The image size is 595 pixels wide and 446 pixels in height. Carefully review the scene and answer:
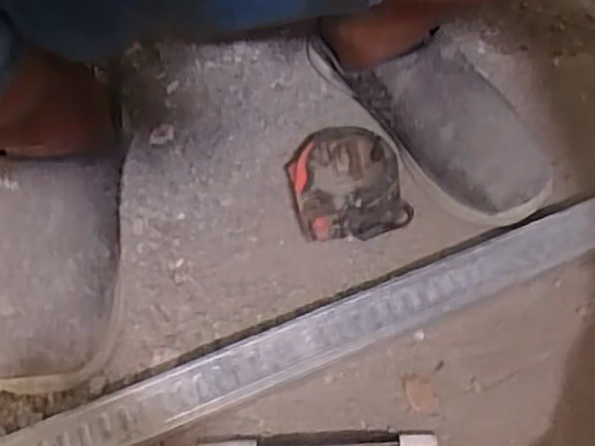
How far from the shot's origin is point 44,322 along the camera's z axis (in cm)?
46.9

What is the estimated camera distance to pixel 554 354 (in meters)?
0.487

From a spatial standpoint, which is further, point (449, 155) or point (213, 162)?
point (213, 162)

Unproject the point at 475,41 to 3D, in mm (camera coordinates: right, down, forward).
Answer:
(162, -166, 652)

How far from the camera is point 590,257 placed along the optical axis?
527 millimetres

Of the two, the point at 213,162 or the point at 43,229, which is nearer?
the point at 43,229

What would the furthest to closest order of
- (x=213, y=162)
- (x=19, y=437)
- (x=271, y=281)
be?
(x=213, y=162), (x=271, y=281), (x=19, y=437)

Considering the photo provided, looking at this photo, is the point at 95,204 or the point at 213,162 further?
the point at 213,162

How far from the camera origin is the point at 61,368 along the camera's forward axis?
1.505 ft

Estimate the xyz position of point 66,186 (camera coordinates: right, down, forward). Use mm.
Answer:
(-151, -25, 495)

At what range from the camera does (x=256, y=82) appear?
638 mm

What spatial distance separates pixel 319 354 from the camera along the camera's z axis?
47.3 cm

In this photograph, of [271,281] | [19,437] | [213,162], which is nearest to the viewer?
[19,437]

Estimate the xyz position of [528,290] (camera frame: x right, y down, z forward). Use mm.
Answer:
(165, 48, 516)

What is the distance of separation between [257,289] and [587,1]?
428 mm

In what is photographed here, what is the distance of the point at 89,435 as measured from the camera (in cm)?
45.1

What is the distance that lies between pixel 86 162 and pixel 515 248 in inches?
11.65

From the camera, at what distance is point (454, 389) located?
18.81 inches

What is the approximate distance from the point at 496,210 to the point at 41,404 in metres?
0.327

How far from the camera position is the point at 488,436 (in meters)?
0.456

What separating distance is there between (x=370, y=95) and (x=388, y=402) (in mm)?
233

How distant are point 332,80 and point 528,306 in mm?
254

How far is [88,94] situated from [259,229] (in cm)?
15.4
